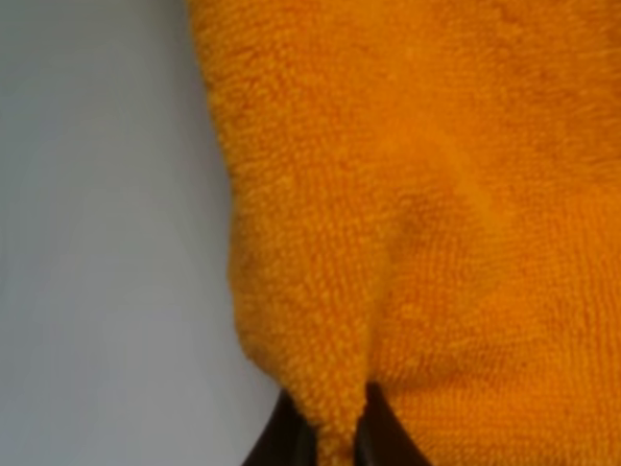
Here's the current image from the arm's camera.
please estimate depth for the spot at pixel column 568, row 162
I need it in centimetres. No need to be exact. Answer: I'd estimate 13cm.
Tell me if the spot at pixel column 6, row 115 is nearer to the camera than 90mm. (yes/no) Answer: no
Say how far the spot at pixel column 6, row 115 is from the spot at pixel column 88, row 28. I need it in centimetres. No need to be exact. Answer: Around 3cm, point to point.
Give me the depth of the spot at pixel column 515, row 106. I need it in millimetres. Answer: Close to 128mm.
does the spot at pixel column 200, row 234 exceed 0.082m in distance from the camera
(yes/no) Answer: yes
